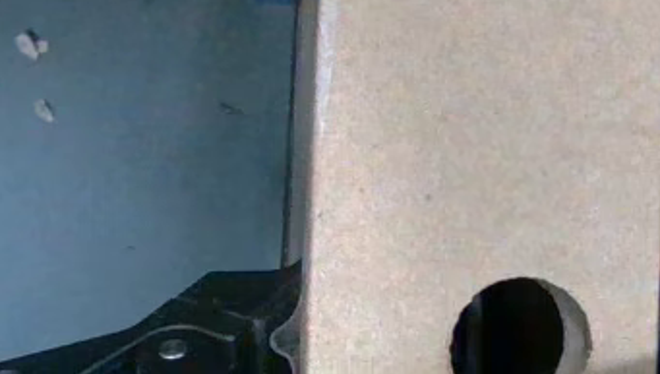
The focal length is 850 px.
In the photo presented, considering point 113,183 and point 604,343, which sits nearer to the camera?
point 604,343

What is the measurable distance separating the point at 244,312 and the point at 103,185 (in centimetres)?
18.4

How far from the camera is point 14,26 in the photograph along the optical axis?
288 mm

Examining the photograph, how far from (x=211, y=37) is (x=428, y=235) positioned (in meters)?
0.198

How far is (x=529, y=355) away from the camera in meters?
0.126

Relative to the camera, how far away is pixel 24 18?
0.945 feet

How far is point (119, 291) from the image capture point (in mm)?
299

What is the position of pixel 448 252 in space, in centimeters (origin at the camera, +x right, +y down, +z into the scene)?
(1.6, 0.9, 11.5)

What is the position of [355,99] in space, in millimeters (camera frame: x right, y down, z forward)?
(4, -12, 114)

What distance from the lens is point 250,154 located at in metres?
0.303

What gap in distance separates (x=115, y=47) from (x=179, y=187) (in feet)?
0.168

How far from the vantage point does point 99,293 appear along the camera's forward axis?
298 mm

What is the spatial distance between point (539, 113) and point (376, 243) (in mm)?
29

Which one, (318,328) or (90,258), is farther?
(90,258)

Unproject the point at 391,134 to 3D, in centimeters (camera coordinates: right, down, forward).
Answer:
(0.9, -0.7, 11.5)

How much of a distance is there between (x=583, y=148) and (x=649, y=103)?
12 millimetres

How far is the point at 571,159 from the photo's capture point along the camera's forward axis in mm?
117

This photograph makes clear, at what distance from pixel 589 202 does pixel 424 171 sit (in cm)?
2.4

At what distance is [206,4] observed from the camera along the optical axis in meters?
0.296

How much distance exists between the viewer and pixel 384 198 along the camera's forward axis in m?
0.115

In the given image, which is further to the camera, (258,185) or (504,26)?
(258,185)
